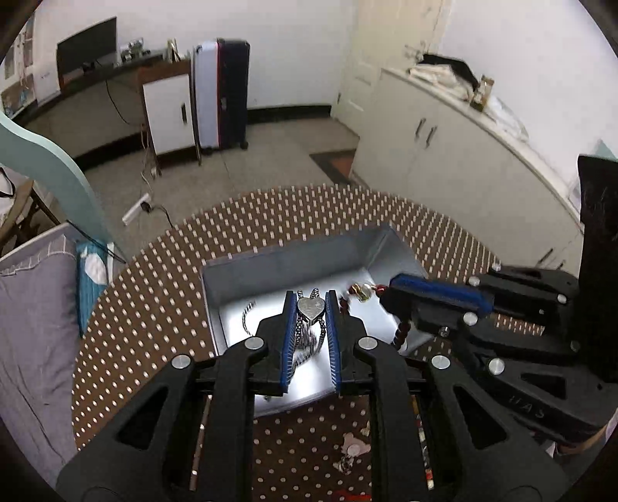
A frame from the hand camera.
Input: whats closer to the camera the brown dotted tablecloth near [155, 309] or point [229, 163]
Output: brown dotted tablecloth near [155, 309]
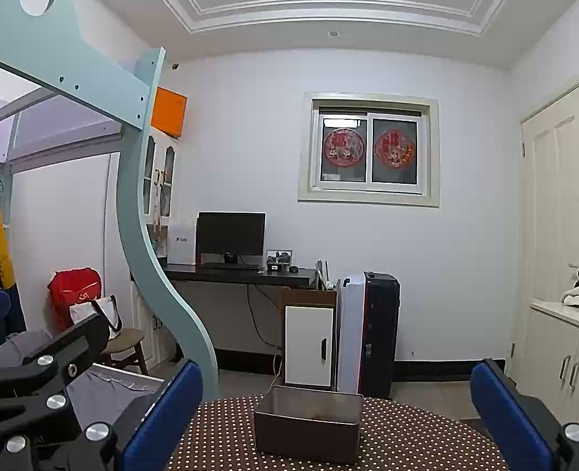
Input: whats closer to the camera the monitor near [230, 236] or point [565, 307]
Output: point [565, 307]
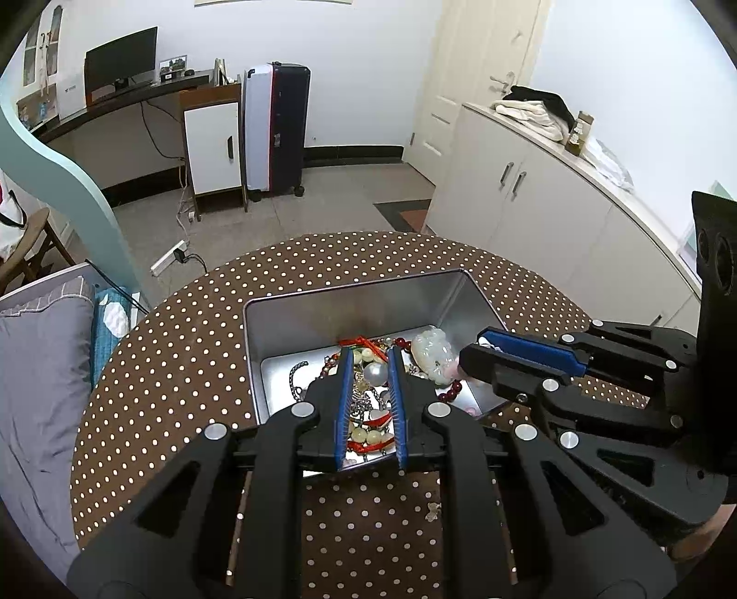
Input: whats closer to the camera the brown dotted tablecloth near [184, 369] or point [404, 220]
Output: brown dotted tablecloth near [184, 369]
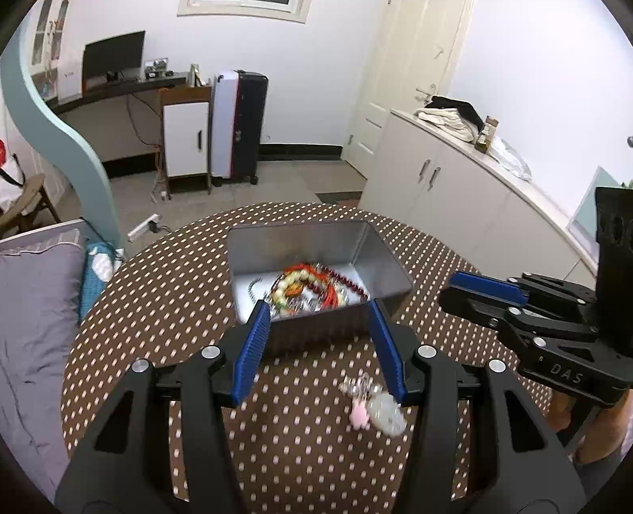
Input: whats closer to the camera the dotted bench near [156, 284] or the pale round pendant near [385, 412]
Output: pale round pendant
